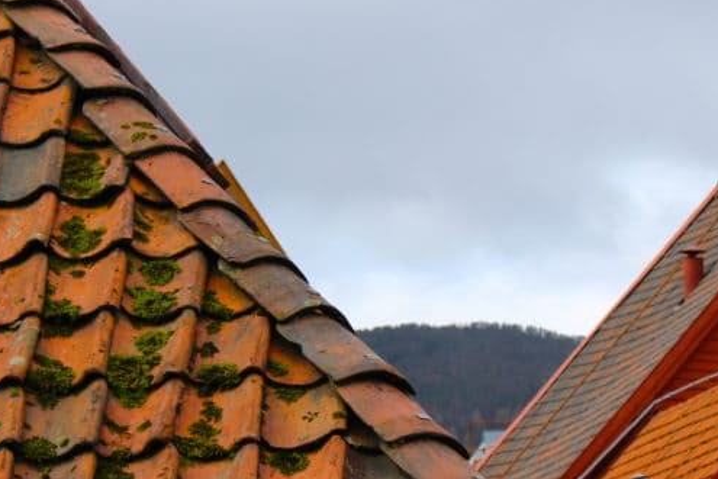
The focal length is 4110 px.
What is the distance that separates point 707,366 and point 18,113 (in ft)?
112

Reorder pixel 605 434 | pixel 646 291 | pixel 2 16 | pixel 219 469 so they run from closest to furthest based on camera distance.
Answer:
1. pixel 219 469
2. pixel 2 16
3. pixel 605 434
4. pixel 646 291

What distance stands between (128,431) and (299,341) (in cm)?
63

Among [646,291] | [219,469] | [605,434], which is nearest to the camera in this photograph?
[219,469]

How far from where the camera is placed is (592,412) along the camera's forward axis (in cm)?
4775

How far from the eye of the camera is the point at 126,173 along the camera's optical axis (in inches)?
457

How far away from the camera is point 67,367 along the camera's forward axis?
10.7m

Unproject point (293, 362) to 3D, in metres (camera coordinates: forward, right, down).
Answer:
(10.88, -0.17, 0.32)

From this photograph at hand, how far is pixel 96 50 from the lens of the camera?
40.3 feet

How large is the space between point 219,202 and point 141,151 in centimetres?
31

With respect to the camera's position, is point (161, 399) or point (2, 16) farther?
point (2, 16)

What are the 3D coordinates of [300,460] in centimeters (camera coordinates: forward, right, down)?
(1040, -15, 56)

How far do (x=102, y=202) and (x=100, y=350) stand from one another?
889 mm

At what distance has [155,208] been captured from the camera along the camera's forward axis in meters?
11.5

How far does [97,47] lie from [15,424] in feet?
7.34

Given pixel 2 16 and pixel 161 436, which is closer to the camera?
pixel 161 436

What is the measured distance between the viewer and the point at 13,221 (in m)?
11.4

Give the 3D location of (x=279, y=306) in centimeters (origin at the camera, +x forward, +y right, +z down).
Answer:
(1100, -21, 18)

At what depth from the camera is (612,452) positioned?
4469cm

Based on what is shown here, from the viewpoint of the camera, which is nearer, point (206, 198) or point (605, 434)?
point (206, 198)

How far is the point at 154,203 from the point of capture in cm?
1156

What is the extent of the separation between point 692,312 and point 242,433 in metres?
36.4

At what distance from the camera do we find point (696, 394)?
45140 mm
